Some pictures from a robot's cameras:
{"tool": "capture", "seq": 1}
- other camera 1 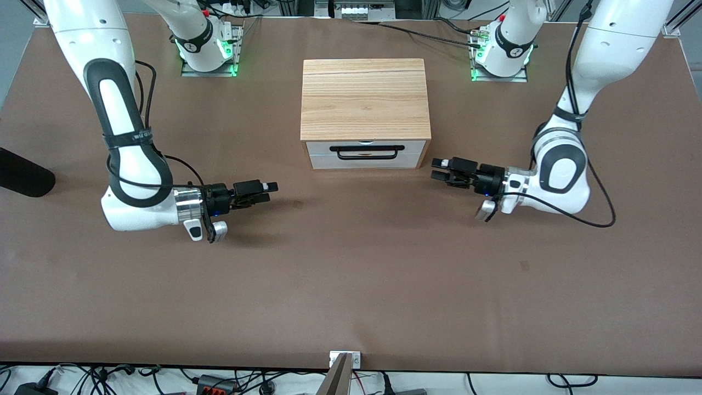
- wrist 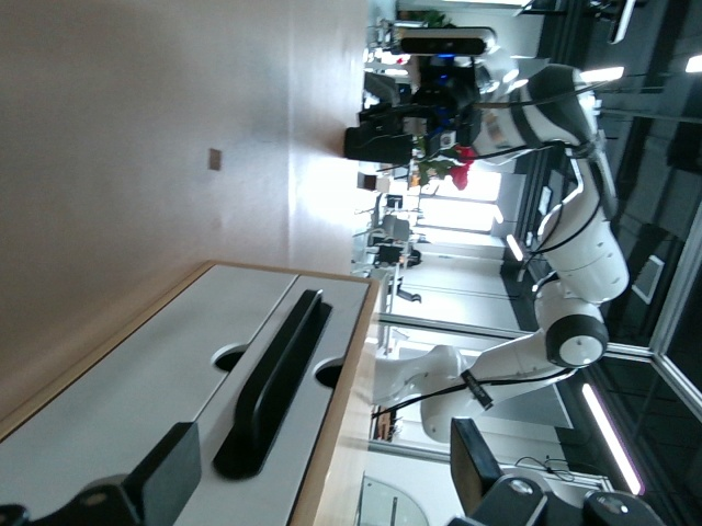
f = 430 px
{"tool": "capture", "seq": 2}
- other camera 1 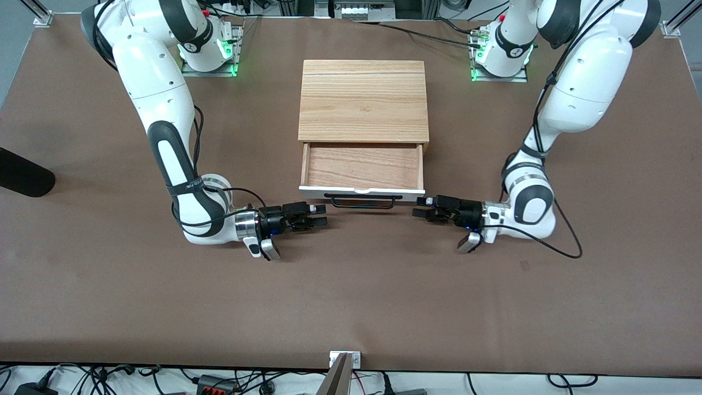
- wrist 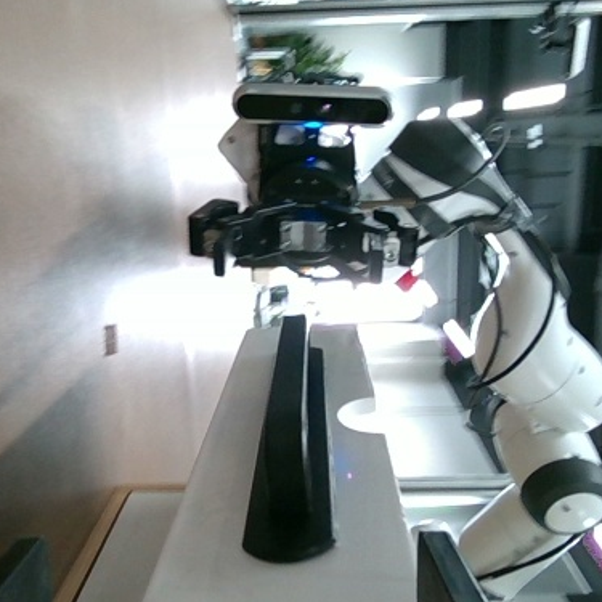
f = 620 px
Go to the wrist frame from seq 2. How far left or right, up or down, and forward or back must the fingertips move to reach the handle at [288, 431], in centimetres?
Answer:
Right 1.5cm, up 0.9cm, forward 7.8cm
